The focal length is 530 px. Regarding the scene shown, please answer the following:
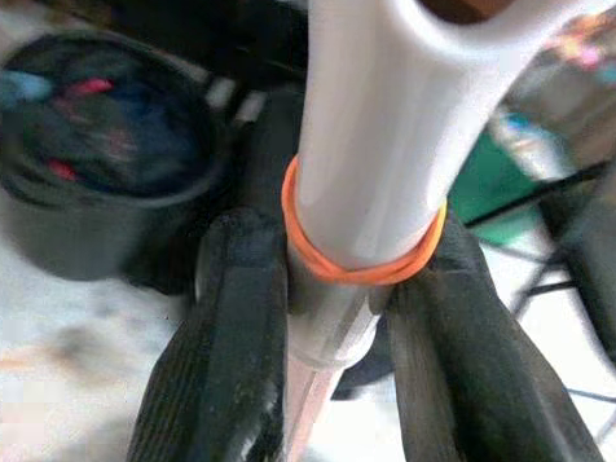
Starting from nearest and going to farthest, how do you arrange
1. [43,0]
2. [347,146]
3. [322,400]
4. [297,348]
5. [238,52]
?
[347,146]
[297,348]
[322,400]
[238,52]
[43,0]

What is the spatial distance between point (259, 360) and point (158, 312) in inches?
32.63

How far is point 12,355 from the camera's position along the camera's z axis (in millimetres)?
707

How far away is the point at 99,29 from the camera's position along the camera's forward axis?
1023 millimetres

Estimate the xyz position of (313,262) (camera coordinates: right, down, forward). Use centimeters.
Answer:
(0.1, 0.4, 7.6)

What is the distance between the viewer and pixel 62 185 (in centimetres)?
57.6

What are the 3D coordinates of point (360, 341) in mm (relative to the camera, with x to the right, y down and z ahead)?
(10, 21, 104)

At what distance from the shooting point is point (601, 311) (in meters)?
0.77

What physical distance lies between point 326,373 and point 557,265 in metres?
0.82

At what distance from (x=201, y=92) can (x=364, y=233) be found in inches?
29.01

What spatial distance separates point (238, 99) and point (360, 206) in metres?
0.80

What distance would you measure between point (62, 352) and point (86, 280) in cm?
11.8

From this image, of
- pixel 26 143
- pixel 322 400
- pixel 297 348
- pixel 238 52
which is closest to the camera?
pixel 297 348

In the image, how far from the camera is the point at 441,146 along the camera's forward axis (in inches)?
2.39

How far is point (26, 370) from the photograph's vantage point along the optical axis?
0.70 metres

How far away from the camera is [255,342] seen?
0.204 ft

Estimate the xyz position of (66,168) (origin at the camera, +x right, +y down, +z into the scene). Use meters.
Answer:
(-0.278, -0.072, 0.593)

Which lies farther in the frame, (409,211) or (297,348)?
(297,348)

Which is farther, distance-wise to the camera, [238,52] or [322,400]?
[238,52]

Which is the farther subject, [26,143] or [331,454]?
[331,454]

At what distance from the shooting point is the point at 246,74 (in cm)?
80.2

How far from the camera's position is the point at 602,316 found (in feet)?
2.52
